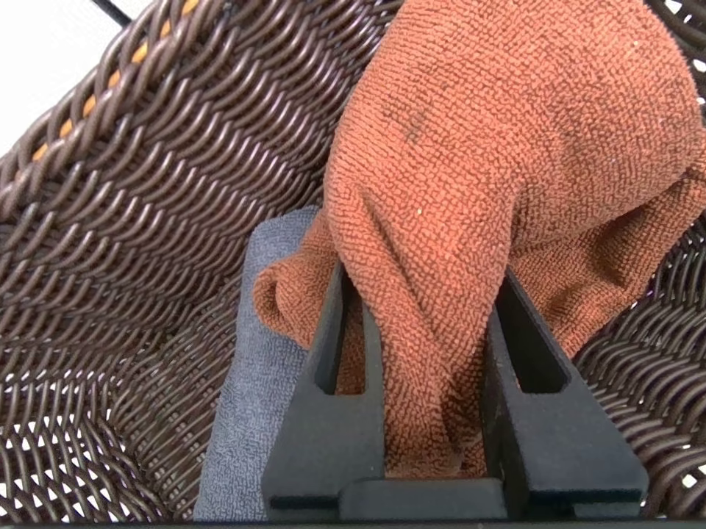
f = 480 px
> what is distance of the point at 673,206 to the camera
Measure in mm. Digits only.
108
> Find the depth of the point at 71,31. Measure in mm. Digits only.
297
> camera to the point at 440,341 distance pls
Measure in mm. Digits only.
87
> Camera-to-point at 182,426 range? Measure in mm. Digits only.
224
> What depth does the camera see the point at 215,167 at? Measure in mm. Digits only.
183
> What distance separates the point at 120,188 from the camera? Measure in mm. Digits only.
166
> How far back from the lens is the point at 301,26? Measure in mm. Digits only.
164
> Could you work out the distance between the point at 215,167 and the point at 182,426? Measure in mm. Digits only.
122
